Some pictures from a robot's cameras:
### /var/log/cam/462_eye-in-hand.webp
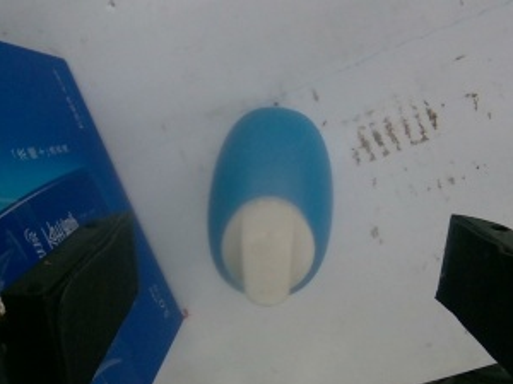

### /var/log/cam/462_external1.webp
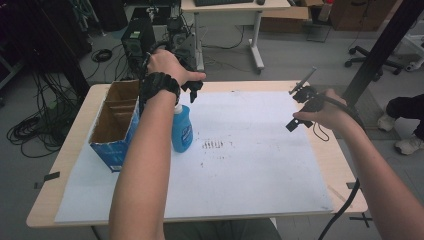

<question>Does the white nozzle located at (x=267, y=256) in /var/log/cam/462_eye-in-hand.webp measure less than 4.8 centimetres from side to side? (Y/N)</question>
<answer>Y.</answer>
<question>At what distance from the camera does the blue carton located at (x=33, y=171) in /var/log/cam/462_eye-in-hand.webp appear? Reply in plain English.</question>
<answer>That's 21.4 centimetres.</answer>
